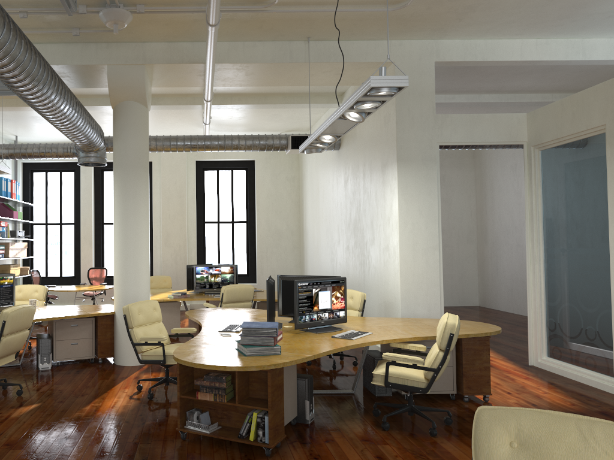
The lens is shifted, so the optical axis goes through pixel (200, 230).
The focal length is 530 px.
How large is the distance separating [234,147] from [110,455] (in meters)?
6.86

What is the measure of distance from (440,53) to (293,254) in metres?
7.52

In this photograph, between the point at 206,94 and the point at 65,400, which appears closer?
the point at 65,400

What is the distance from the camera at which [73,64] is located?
7.23m

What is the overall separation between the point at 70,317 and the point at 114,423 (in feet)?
7.93

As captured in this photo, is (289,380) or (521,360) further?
(521,360)

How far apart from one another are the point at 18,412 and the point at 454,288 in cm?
1220

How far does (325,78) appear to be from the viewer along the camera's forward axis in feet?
26.0

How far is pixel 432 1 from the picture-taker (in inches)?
241

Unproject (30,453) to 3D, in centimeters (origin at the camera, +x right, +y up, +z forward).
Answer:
(-137, -180, 428)

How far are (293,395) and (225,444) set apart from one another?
2.71ft

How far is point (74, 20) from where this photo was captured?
6.52m

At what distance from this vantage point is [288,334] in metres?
5.43

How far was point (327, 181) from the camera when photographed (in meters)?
11.1

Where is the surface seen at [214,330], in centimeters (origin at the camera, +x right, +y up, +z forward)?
(15, -109, 575)

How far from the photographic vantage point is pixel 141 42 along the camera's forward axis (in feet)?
23.7

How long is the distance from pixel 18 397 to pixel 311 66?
5650mm

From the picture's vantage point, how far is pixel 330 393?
231 inches

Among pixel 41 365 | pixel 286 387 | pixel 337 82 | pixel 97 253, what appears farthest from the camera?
pixel 97 253

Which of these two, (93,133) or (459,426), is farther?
(93,133)

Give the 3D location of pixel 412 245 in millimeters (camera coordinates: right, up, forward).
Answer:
(2858, -206, 7167)

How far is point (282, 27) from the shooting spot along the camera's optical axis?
22.3 ft

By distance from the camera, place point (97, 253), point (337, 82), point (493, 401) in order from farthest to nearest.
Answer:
point (97, 253), point (337, 82), point (493, 401)
